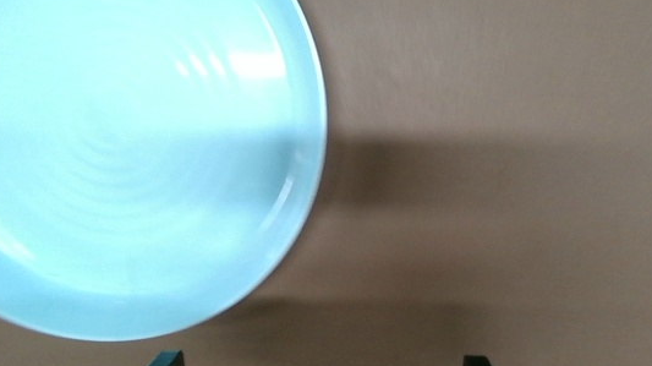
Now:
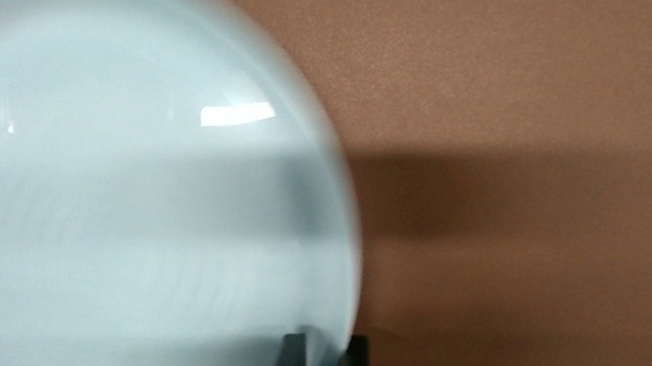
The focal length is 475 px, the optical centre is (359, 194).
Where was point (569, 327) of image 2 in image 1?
[481, 259]
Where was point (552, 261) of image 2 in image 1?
[471, 207]
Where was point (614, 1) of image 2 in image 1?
[528, 7]
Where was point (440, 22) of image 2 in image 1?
[394, 14]
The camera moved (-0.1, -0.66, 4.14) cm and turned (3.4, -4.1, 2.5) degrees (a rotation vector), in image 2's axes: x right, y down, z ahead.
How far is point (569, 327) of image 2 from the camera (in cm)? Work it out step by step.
Match in image 1: (481, 259)
Lens distortion: small
With the camera's turn undone = (481, 259) rotated by (-3.4, 4.1, -2.5) degrees = (523, 283)
Disparity in x = 523 - 569 = -46 px
Pixels from centre = 523 - 359 = 164 px
Depth = (focal length × move right - pixels from centre × move ahead) / disparity = (475 × (-0.1) - 164 × 4.14) / (-46) = (-47.5 - 678.96) / (-46) = -726.46 / (-46) = 15.8 cm
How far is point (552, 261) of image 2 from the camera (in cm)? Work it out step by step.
Match in image 1: (471, 207)
Lens distortion: small
With the camera's turn undone = (471, 207) rotated by (-3.4, 4.1, -2.5) degrees = (509, 230)
Disparity in x = 509 - 552 = -43 px
Pixels from centre = 509 - 359 = 150 px
Depth = (focal length × move right - pixels from centre × move ahead) / disparity = (475 × (-0.1) - 150 × 4.14) / (-43) = (-47.5 - 621) / (-43) = -668.5 / (-43) = 15.5 cm
